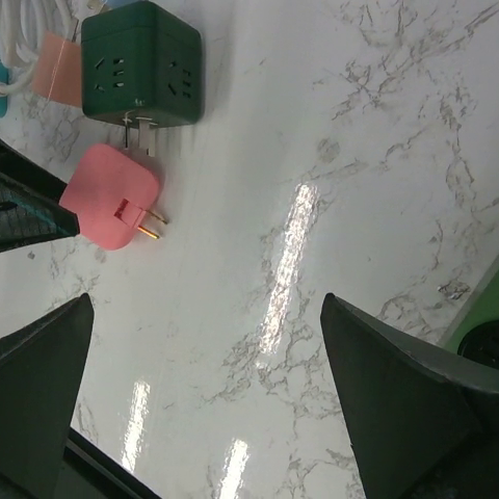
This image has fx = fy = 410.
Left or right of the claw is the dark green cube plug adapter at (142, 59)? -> Left
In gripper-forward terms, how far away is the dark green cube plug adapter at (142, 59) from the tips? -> 13.9 cm
